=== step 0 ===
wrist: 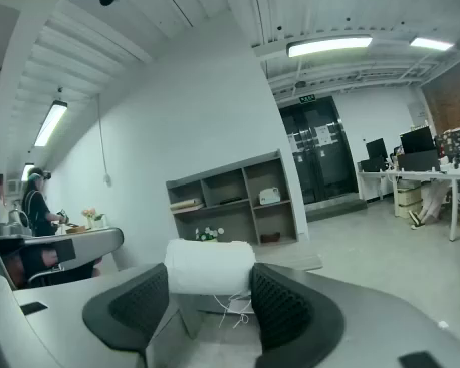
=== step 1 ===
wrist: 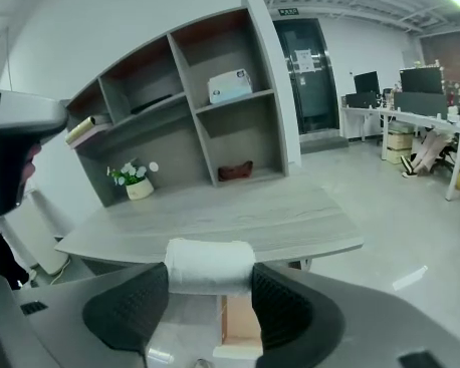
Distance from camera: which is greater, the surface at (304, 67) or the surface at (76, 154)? In terms of distance to the camera, between the surface at (304, 67) and the surface at (76, 154) the larger belongs to the surface at (304, 67).
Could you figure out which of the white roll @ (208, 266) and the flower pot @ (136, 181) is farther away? Checking the white roll @ (208, 266) against the flower pot @ (136, 181), the farther from the camera turns out to be the flower pot.
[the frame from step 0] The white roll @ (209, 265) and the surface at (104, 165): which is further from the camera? Between the white roll @ (209, 265) and the surface at (104, 165), the object deeper in the scene is the surface at (104, 165).
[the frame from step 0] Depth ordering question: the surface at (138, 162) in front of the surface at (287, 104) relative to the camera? yes
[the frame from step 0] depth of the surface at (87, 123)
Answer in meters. Along the camera's viewing axis, the surface at (87, 123) is 1.53 meters out.
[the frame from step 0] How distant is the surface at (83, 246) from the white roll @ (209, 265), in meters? In the real scene, the white roll @ (209, 265) and the surface at (83, 246) are separated by 0.12 meters, point to point.
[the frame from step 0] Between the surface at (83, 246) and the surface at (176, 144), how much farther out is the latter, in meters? From the camera, the surface at (176, 144) is more distant than the surface at (83, 246) by 1.09 meters.
